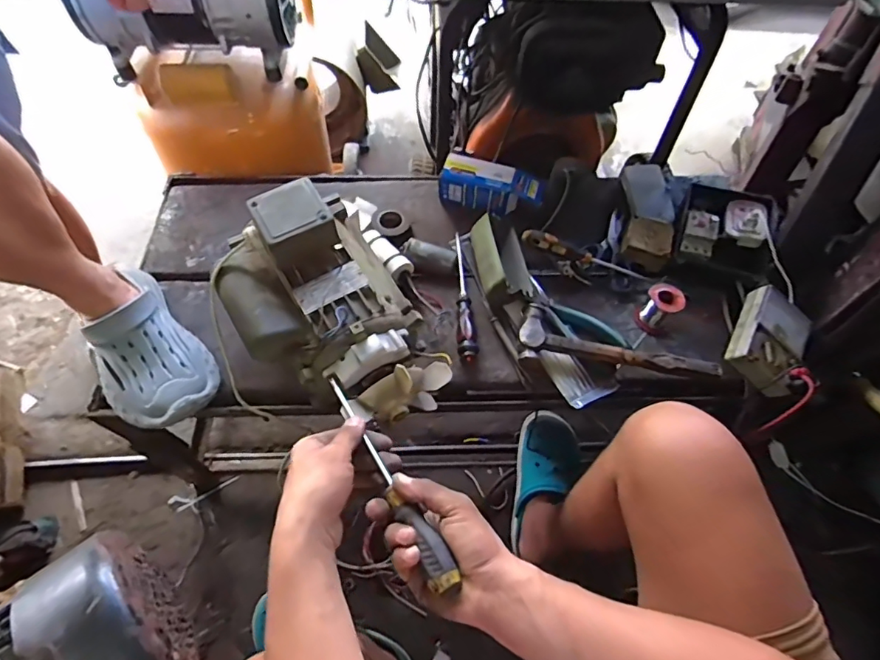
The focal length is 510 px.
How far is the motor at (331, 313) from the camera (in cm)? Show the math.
Edges: (246, 202), (437, 405)
Real size across the view ~ 32.7 cm
Size in pixels = sqrt((437 - 246)**2 + (405 - 202)**2) = 279 px
Depth = focal length * real size / size in pixels = 510 * 32.7 / 279 = 59.8 cm
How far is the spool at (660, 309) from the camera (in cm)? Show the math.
Edges: (676, 287), (641, 330)
Real size across the view ~ 8.2 cm
Size in pixels = sqrt((676 - 641)**2 + (330 - 287)**2) = 55 px
Depth = focal length * real size / size in pixels = 510 * 8.2 / 55 = 76.0 cm
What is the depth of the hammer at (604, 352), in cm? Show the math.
Edges: (526, 314), (719, 378)
Real size across the view ~ 28.9 cm
Size in pixels = sqrt((719 - 526)**2 + (378 - 314)**2) = 203 px
Depth = focal length * real size / size in pixels = 510 * 28.9 / 203 = 72.6 cm
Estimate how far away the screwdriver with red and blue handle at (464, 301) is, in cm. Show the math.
Edges: (456, 234), (470, 361)
Real size across the view ~ 19.2 cm
Size in pixels = sqrt((470 - 456)**2 + (361 - 234)**2) = 128 px
Depth = focal length * real size / size in pixels = 510 * 19.2 / 128 = 76.5 cm
